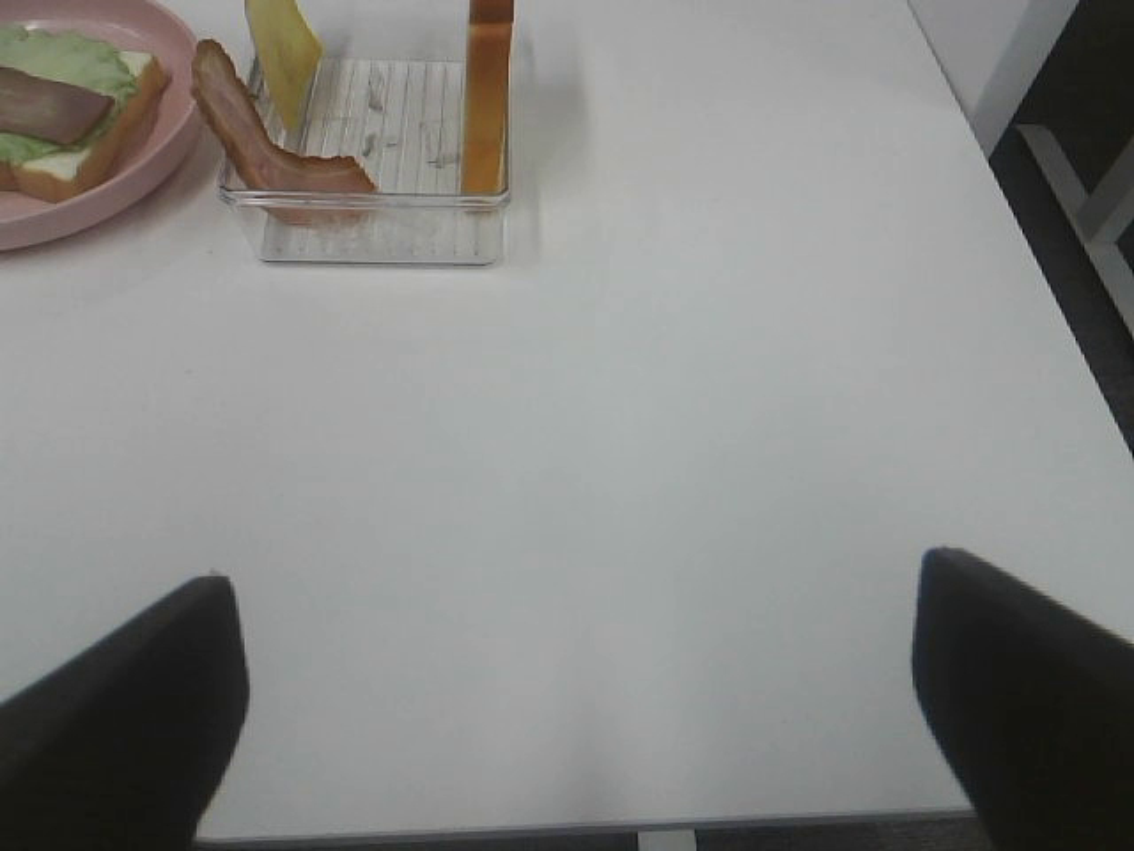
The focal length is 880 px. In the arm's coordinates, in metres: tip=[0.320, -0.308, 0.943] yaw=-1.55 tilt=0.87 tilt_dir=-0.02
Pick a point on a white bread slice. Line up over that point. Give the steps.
White bread slice: at (61, 176)
Spot straight below the gripper: (515, 785)
Gap right in the image ≈ -0.226 m
Gap up in the image ≈ 0.272 m
Image right, in the arm's axes = (cos(yaw), sin(yaw)) = (cos(-1.55), sin(-1.55)) = (0.021, -1.000)
Image up, in the arm's axes = (-sin(yaw), cos(yaw)) = (1.000, 0.021)
Move = gap right × image right + gap up × image up = -0.226 × (0.021, -1.000) + 0.272 × (1.000, 0.021) = (0.267, 0.232) m
Goal = tip + move = (0.320, -0.308) + (0.267, 0.232) = (0.587, -0.076) m
Distance to move = √(0.267² + 0.232²) = 0.354 m
Already lined up (within 0.02 m)? 0.354 ≥ 0.02, so no
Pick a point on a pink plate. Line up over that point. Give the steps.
Pink plate: at (108, 199)
Spot straight below the gripper: (515, 785)
Gap right in the image ≈ -0.201 m
Gap up in the image ≈ 0.258 m
Image right, in the arm's axes = (cos(yaw), sin(yaw)) = (cos(-1.55), sin(-1.55)) = (0.021, -1.000)
Image up, in the arm's axes = (-sin(yaw), cos(yaw)) = (1.000, 0.021)
Move = gap right × image right + gap up × image up = -0.201 × (0.021, -1.000) + 0.258 × (1.000, 0.021) = (0.254, 0.206) m
Goal = tip + move = (0.320, -0.308) + (0.254, 0.206) = (0.574, -0.102) m
Distance to move = √(0.254² + 0.206²) = 0.327 m
Already lined up (within 0.02 m)? 0.327 ≥ 0.02, so no
